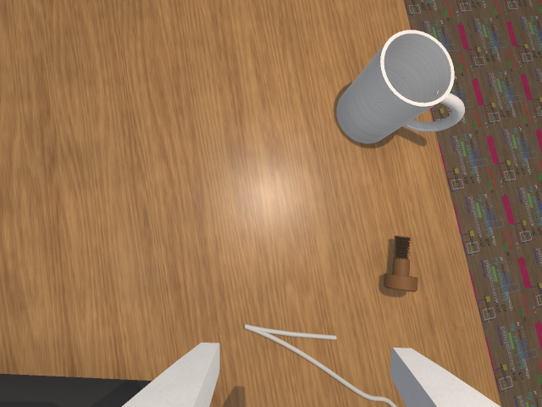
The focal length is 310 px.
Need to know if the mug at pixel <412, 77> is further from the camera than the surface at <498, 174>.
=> no
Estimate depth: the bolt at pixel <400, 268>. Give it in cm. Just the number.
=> 29.4
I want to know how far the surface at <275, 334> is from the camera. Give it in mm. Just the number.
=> 287
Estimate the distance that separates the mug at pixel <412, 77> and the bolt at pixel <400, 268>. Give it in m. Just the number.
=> 0.182
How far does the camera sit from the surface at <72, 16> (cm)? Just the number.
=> 29.4
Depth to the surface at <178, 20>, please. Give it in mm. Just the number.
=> 312
